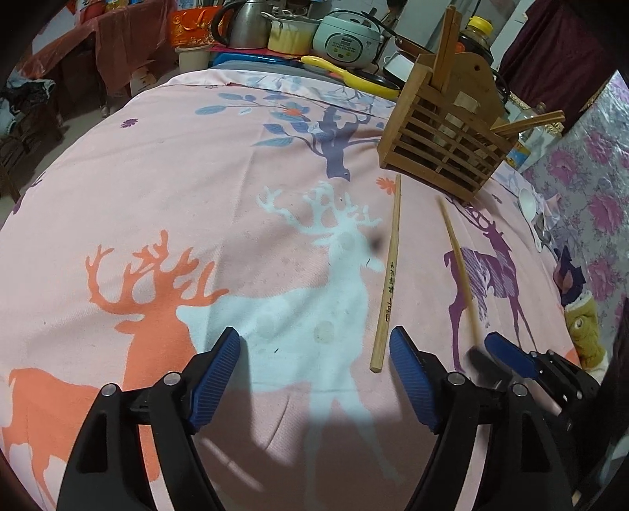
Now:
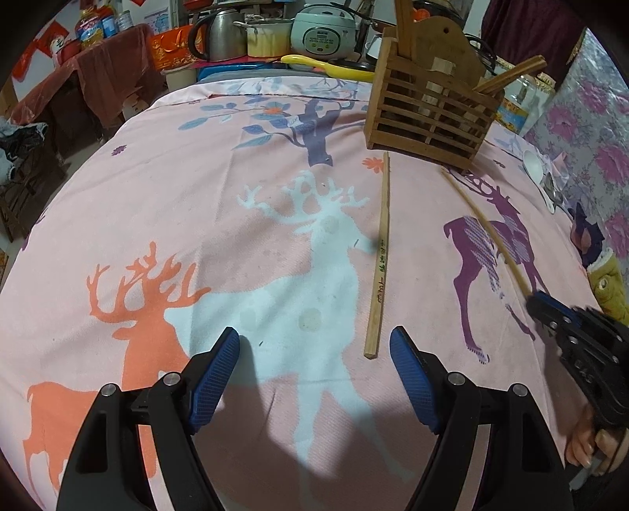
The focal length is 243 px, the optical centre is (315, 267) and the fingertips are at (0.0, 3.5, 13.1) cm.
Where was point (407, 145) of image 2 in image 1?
[418, 171]
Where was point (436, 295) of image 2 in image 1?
[432, 319]
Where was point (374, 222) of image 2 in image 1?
[384, 244]
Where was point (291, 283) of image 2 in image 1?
[308, 294]
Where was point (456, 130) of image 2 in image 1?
[465, 164]
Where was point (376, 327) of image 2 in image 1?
[382, 345]
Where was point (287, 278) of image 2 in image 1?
[305, 290]
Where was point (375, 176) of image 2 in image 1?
[387, 198]
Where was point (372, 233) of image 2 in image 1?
[382, 254]
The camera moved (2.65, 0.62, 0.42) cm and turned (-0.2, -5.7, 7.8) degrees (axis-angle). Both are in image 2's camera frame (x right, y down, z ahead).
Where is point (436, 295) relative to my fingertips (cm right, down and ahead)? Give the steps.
In image 1: (432, 319)
Lens distortion: too large to triangulate
Depth ~ 15.1 cm
Right of the camera ~ 8.3 cm
Down from the camera ~ 1.9 cm
Offset = (right, down, depth) - fingertips = (8.3, 1.9, 15.1) - (0.0, 3.5, 13.1) = (8.3, -1.6, 2.0) cm
If I closed now, would that point be between the fingertips? no
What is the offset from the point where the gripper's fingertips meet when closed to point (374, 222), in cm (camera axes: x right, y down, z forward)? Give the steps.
In image 1: (384, 244)
Lens distortion: small
With the camera's turn undone = (384, 244) rotated by (0.2, 5.7, -7.8) degrees = (407, 231)
Disparity in x = 407 - 374 = 33 px
Pixels from centre = 407 - 315 = 92 px
Depth = (focal length * move right - pixels from centre * move ahead) / disparity = (243 * 2.65 - 92 * 0.42) / 33 = (643.95 - 38.64) / 33 = 605.31 / 33 = 18.3 cm
Right of the camera = (x - centre x) * depth / focal length = (374 - 315) * 18.3 / 243 = 4.4 cm
Down from the camera = (y - centre y) * depth / focal length = (222 - 267) * 18.3 / 243 = -3.4 cm
Offset = (right, down, depth) - fingertips = (4.4, -3.4, 18.3) - (0.0, 3.5, 13.1) = (4.4, -6.9, 5.2) cm
If I closed now, would that point be between the fingertips? no
